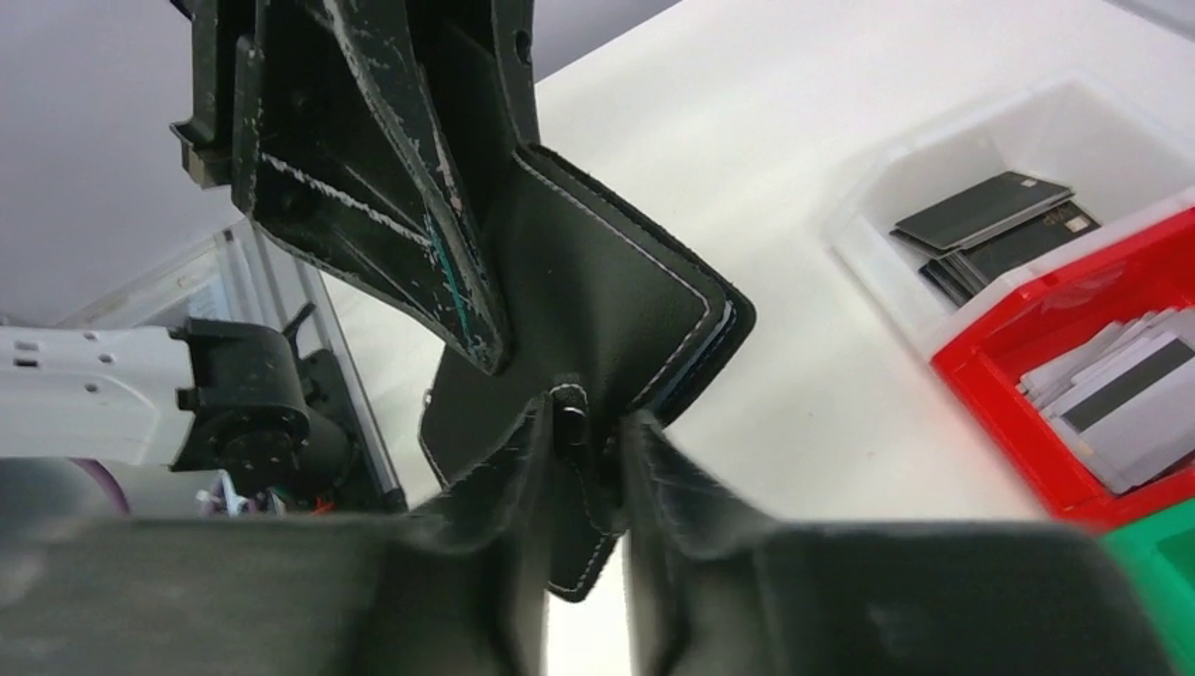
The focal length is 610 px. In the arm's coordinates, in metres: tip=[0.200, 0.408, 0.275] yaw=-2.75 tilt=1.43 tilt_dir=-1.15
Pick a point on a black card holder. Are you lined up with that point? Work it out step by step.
Black card holder: at (633, 323)
Going straight down, the gripper lands at: (588, 408)
Error right in the picture: about 0.014 m
Error up in the picture: about 0.011 m
Picture right, in the arm's axes = (cos(yaw), sin(yaw)) = (cos(-2.75), sin(-2.75)) = (-0.924, -0.382)
Picture up, in the arm's axes = (-sin(yaw), cos(yaw)) = (0.382, -0.924)
Move = error right * picture right + error up * picture up = 0.014 * (-0.924, -0.382) + 0.011 * (0.382, -0.924) = (-0.009, -0.016) m
Target = tip + move = (0.200, 0.408) + (-0.009, -0.016) = (0.191, 0.392) m
Length of the move = sqrt((-0.009)^2 + (-0.016)^2) = 0.018 m
Lined up (within 0.02 m)? 0.018 < 0.02, so yes
